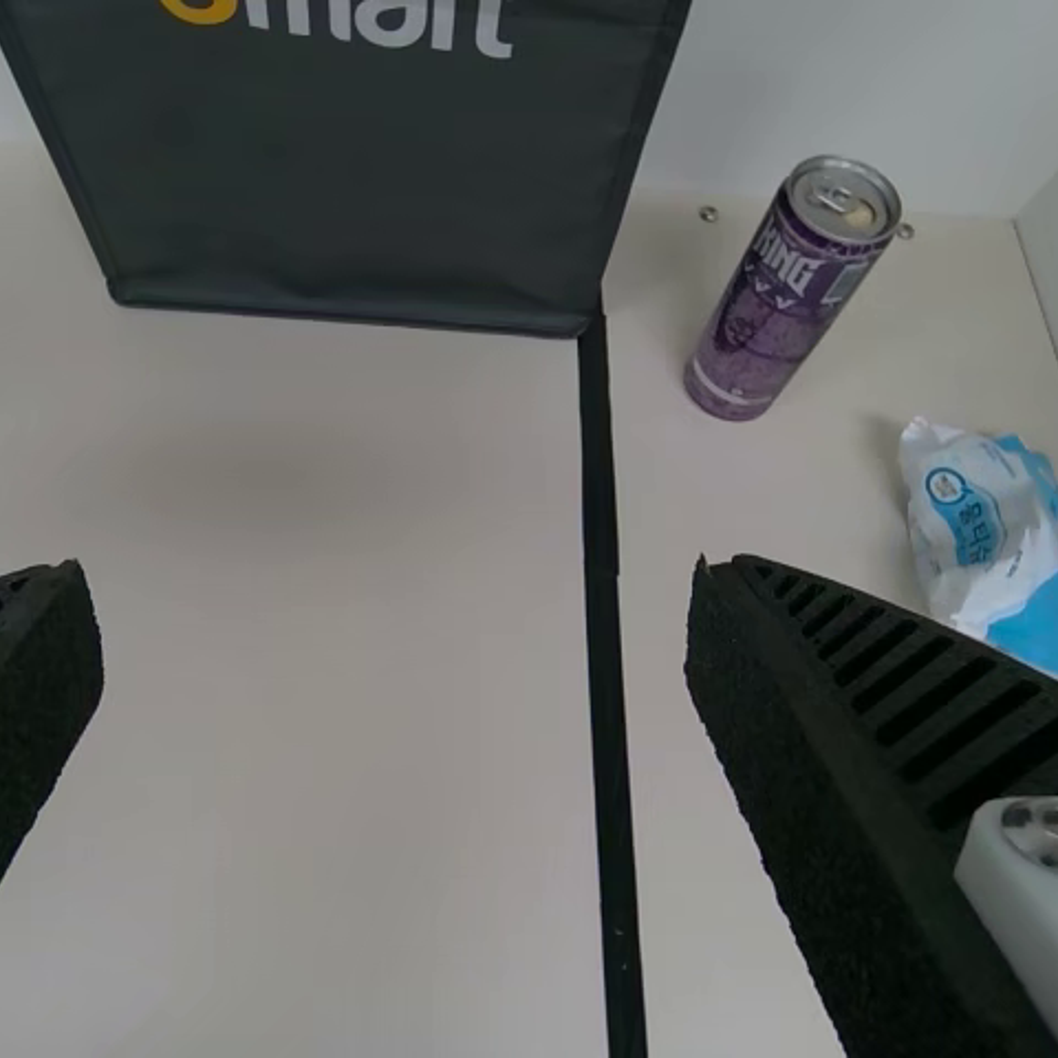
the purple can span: 154 mm
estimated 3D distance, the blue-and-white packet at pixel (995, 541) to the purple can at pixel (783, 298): 170 mm
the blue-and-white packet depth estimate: 445 mm
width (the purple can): 55 mm
